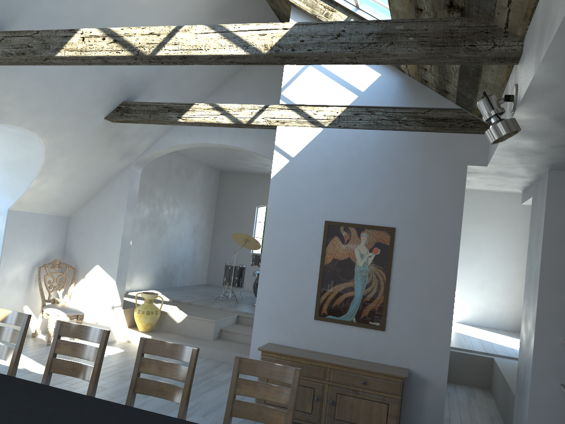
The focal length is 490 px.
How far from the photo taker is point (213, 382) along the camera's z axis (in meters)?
5.99

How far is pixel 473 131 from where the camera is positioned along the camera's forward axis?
191 inches

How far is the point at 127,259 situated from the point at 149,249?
7.86 ft

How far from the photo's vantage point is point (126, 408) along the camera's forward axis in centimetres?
284

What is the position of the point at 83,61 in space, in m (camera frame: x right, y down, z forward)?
(-1.65, -1.25, 4.05)

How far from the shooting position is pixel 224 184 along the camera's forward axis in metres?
12.7

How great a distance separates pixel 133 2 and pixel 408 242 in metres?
3.69

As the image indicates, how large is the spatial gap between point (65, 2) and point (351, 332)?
165 inches

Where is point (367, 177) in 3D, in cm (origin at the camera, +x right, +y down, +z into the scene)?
(89, -36, 512)

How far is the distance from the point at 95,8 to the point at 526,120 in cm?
400

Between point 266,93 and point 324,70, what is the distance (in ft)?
5.67

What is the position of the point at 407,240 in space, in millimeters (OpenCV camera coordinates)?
(1261, 287, 4938)

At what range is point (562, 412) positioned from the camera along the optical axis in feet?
14.4

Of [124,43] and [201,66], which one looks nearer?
[124,43]

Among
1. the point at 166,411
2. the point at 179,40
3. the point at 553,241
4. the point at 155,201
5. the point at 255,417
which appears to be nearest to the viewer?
the point at 255,417

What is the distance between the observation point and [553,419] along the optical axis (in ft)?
14.4

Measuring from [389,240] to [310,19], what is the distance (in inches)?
103

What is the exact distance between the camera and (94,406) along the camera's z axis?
2.80 m

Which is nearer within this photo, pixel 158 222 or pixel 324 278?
pixel 324 278

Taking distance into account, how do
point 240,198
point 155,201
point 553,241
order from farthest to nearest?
point 240,198 > point 155,201 > point 553,241

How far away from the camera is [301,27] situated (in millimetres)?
3382

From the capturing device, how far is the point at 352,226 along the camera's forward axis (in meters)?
5.11

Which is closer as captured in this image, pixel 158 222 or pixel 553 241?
pixel 553 241
